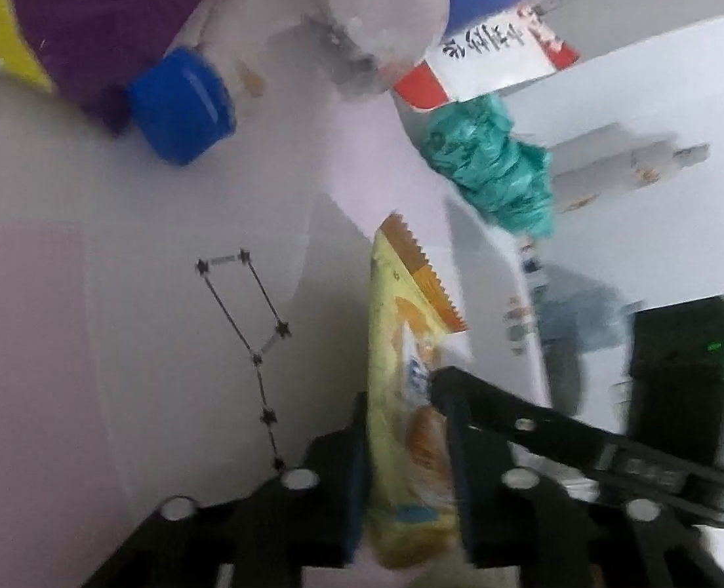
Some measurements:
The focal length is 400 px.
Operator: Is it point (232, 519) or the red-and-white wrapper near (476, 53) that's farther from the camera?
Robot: The red-and-white wrapper near (476, 53)
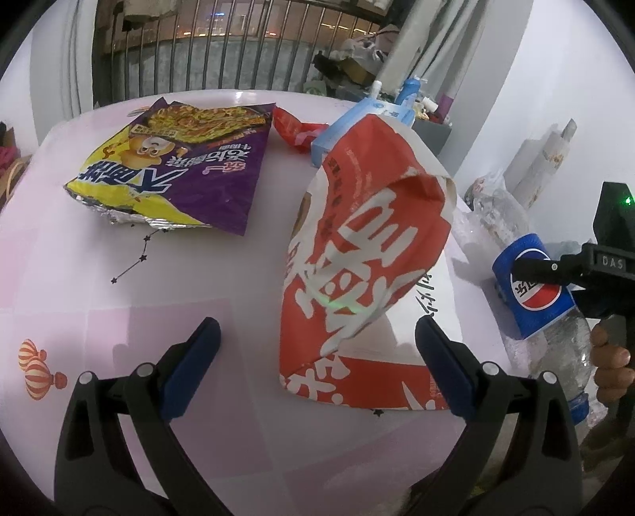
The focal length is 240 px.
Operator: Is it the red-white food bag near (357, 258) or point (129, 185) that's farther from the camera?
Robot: Point (129, 185)
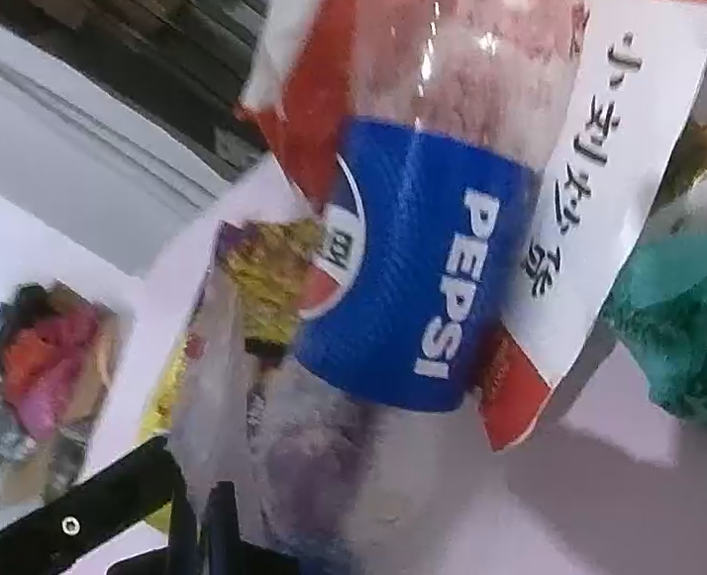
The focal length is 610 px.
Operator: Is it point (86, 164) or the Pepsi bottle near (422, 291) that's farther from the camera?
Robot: Point (86, 164)
